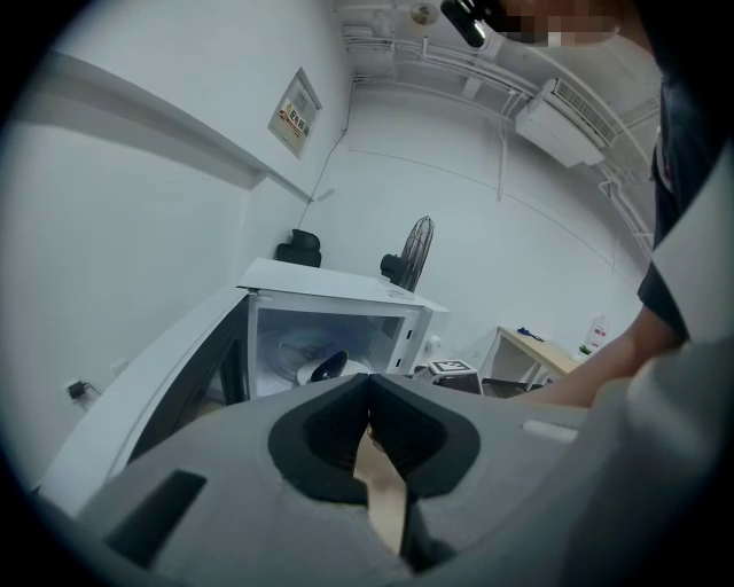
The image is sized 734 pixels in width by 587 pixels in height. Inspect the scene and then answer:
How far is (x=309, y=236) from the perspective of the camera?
148.2 centimetres

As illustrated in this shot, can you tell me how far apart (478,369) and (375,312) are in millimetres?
2200

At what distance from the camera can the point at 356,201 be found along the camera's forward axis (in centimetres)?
160.6

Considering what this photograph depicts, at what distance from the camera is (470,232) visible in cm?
154.6

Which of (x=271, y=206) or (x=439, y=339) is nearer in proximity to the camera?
(x=439, y=339)

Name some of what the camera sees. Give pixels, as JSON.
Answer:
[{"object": "eggplant", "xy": [332, 365]}]

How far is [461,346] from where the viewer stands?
5.833ft

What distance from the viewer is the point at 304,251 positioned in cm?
145.8

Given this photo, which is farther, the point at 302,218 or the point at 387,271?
the point at 302,218

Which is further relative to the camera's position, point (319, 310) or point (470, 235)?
point (470, 235)

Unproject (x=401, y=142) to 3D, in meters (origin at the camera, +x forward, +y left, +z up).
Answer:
(1.445, -0.365, 1.530)

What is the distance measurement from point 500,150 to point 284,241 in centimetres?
247.4

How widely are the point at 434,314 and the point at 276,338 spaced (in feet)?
1.359

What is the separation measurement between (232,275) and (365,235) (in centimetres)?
120.0

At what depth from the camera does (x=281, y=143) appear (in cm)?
85.9

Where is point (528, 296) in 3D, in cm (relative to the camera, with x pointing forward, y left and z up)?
(158.6, -187.4, -5.9)

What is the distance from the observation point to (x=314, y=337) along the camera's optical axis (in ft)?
1.669

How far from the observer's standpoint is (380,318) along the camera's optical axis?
44.8 centimetres
